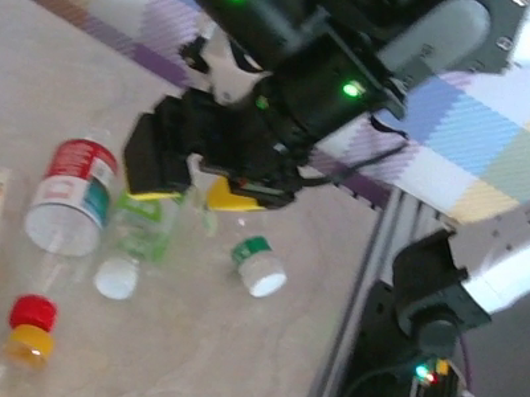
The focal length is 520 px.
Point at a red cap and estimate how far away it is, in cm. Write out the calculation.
Position in the image: (36, 311)
Edges: (12, 310), (56, 315)
Span in the image = sqrt((56 - 12)^2 + (315 - 310)^2) = 44 px
Real span ≈ 3.1 cm
Depth = focal length * real span / span in the image = 520 * 3.1 / 44 = 36.6 cm
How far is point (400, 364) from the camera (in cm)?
48.6
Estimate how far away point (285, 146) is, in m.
0.341
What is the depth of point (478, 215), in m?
0.750
